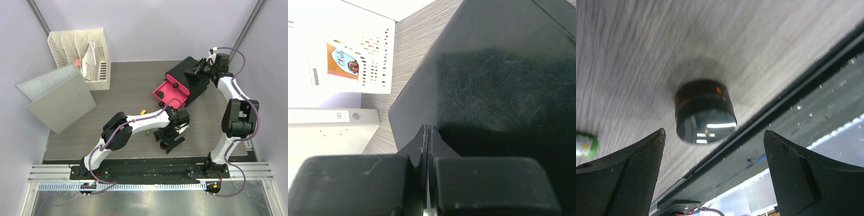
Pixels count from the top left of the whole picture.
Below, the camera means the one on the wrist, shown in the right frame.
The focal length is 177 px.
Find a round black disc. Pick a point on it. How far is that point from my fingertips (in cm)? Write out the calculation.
Where the fingertips would meet: pixel (716, 130), depth ≈ 14.9 cm
Round black disc: pixel (705, 112), depth ≈ 11.5 cm
Ahead = object depth − fingertip depth = 11.5 − 14.9 = -3.4 cm
Right of the fingertips ≈ -0.6 cm
Down from the fingertips ≈ -1.6 cm
Distance = √(ahead² + right² + down²) = √((-3.4)² + (-0.6)² + (-1.6)²) = 3.8 cm
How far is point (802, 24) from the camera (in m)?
0.114
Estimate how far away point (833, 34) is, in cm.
12.5
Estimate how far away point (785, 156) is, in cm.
10.3
